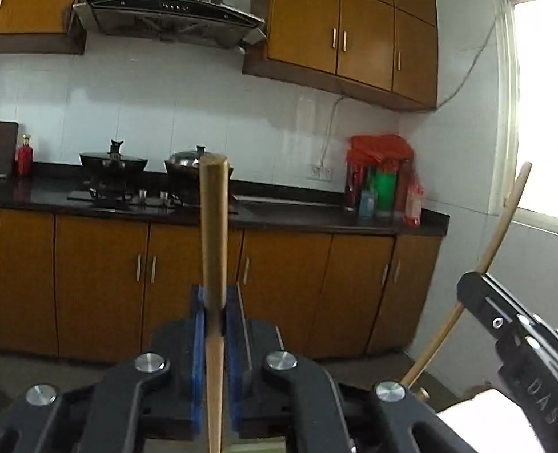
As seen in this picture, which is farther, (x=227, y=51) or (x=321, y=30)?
(x=227, y=51)

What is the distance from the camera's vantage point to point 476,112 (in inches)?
63.33

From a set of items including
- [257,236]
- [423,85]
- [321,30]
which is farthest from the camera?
[423,85]

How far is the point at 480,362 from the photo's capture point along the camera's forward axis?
1.488 metres

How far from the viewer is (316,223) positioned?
1.533 metres

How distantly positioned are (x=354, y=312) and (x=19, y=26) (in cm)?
208.3

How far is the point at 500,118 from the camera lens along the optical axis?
4.820 feet

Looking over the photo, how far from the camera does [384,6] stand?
64.03 inches

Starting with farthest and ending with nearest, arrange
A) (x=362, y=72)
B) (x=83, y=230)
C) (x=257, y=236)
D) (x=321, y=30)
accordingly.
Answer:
(x=362, y=72)
(x=321, y=30)
(x=257, y=236)
(x=83, y=230)

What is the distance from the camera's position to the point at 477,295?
6.54 inches

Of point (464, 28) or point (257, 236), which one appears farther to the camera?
point (464, 28)

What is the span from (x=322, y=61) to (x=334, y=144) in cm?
60.9

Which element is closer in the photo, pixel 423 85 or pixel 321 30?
pixel 321 30

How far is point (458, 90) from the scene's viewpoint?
67.53 inches

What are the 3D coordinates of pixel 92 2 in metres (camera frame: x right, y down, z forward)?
(-0.721, -0.921, 1.065)

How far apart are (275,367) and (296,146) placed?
78.21 inches

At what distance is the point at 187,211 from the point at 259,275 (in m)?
0.404

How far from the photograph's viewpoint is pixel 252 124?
6.169 feet

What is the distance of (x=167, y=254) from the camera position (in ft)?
4.287

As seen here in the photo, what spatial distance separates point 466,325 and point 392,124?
1.352m

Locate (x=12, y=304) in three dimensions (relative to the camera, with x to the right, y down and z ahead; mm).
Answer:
(-1071, 346, 1109)

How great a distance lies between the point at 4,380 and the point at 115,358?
1.696 ft

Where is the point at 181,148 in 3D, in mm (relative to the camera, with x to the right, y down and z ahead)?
(-508, -412, 1767)
